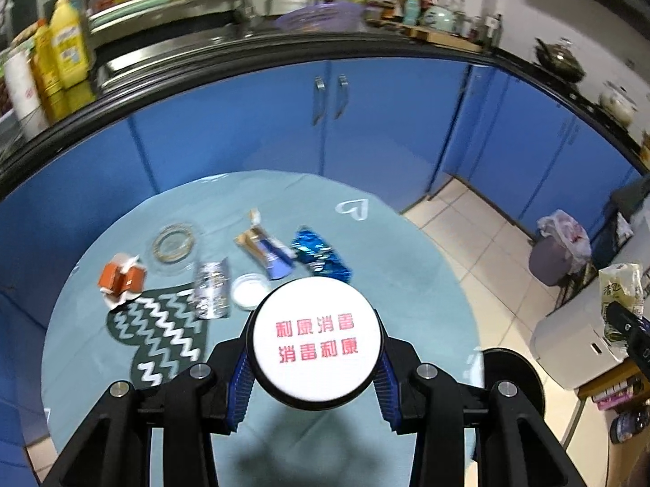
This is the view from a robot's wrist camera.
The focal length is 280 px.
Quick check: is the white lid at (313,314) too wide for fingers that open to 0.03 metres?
yes
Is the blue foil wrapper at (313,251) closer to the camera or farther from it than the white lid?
farther
